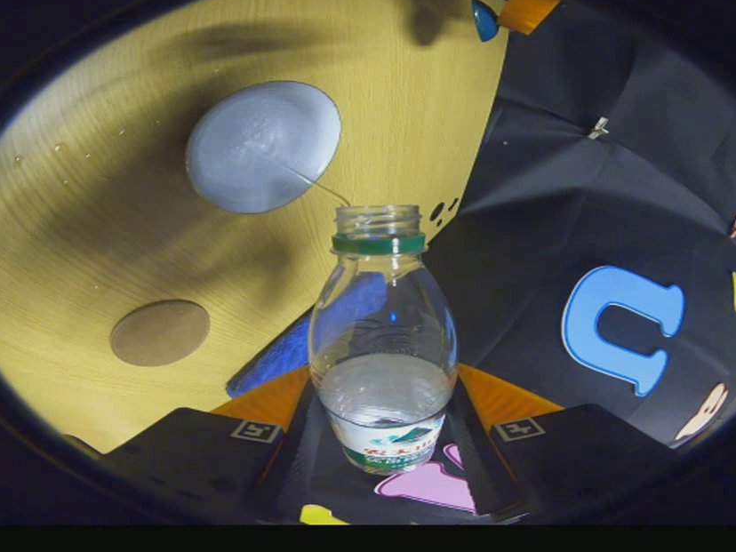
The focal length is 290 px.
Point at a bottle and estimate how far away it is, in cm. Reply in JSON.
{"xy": [380, 332], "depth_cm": 10.1}
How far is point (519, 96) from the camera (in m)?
0.48
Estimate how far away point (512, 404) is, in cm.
9.5
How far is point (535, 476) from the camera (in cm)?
5.0
